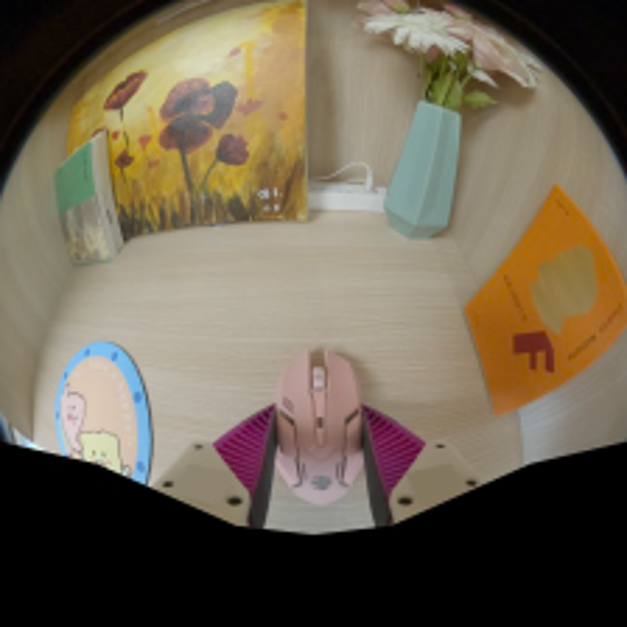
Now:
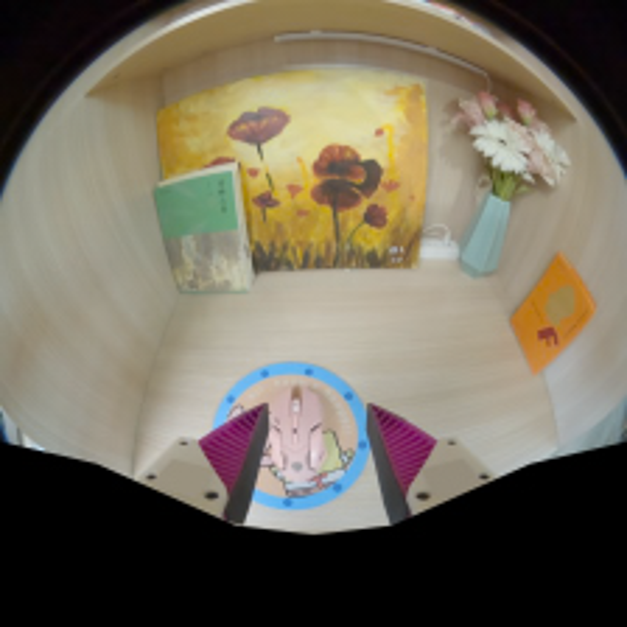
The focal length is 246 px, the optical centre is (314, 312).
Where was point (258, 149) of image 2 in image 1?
[120, 112]
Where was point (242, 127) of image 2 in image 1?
[113, 97]
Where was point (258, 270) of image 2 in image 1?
[126, 235]
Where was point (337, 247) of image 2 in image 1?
[191, 198]
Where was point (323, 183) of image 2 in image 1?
[169, 125]
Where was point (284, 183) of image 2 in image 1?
[136, 137]
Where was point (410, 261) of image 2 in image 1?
[293, 209]
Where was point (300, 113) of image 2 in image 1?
[157, 66]
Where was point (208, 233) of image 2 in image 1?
[79, 204]
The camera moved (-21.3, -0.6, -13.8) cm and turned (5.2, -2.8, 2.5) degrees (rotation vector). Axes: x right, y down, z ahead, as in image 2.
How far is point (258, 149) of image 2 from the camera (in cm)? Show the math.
Same point in image 1: (120, 112)
Lens distortion: too large to triangulate
Estimated depth ≈ 34.2 cm
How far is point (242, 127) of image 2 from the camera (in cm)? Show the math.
Same point in image 1: (113, 97)
Lens distortion: too large to triangulate
Estimated depth ≈ 31.3 cm
